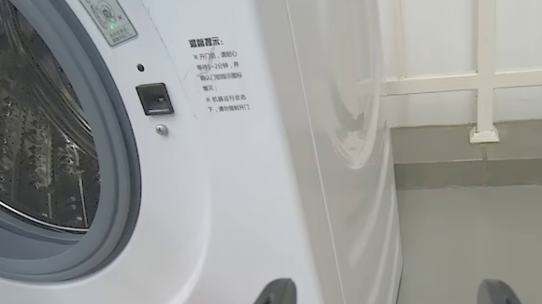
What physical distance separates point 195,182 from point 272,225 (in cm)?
7.0

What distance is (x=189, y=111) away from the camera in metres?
0.37

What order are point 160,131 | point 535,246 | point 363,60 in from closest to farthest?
point 160,131
point 363,60
point 535,246

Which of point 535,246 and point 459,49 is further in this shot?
point 459,49

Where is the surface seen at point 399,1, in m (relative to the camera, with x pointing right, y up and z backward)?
(0.331, 0.386, -1.248)

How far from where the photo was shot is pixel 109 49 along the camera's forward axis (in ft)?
1.23

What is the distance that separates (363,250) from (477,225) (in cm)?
54.7

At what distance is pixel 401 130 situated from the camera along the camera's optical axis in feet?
4.49

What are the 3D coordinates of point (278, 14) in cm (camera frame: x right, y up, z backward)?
(0.7, 8.9, -33.7)

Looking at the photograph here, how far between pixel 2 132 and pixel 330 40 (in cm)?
57.4

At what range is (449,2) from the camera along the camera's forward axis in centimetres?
120.6

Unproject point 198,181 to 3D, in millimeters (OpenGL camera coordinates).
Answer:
(-56, -24, -385)

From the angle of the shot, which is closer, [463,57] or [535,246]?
[535,246]

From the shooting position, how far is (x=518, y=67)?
46.85 inches

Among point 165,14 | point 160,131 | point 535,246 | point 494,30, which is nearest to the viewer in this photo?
point 165,14

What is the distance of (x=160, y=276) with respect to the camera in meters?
0.45

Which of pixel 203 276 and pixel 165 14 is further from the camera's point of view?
pixel 203 276

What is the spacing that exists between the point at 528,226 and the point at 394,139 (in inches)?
19.54

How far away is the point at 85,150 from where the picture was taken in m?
0.88

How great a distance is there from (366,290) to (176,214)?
25.8cm

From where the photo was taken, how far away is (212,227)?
384 mm

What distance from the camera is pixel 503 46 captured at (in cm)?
119.0

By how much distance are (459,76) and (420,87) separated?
0.335 feet
